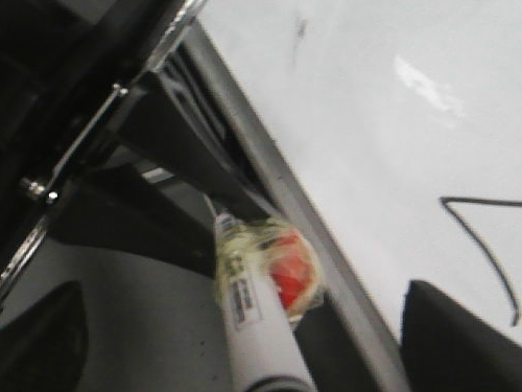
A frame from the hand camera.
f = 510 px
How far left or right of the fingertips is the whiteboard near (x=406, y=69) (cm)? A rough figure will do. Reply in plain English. 8 cm to the right to line up with the whiteboard near (x=406, y=69).
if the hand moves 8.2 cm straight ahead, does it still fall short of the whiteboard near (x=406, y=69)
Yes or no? yes
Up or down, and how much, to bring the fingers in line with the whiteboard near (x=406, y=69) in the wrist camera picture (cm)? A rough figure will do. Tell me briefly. 3 cm up in the tool frame.
